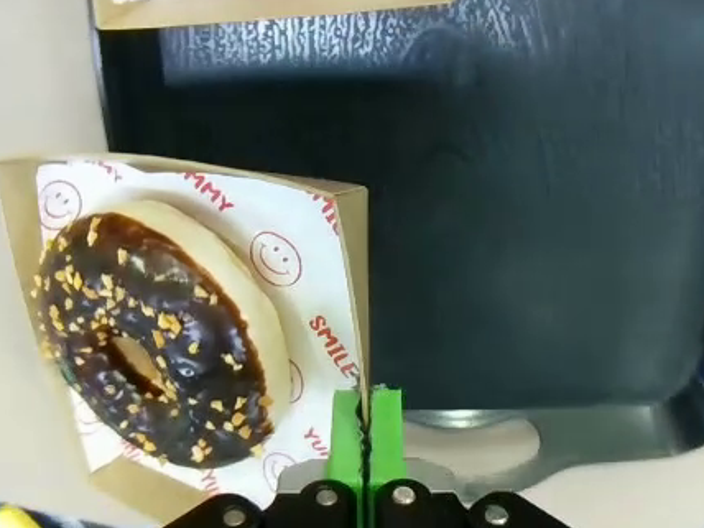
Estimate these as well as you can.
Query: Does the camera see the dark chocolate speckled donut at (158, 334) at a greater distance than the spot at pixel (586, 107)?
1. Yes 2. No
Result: 2.
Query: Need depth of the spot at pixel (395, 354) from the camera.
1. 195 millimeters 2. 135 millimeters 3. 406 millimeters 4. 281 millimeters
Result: 4.
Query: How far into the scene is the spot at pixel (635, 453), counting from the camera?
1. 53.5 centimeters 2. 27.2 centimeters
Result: 2.
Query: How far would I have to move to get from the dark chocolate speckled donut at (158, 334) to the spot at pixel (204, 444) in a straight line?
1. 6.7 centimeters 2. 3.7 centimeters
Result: 2.
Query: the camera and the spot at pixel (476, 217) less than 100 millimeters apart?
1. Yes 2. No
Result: 2.
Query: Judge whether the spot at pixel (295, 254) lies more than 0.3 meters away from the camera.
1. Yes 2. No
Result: 2.
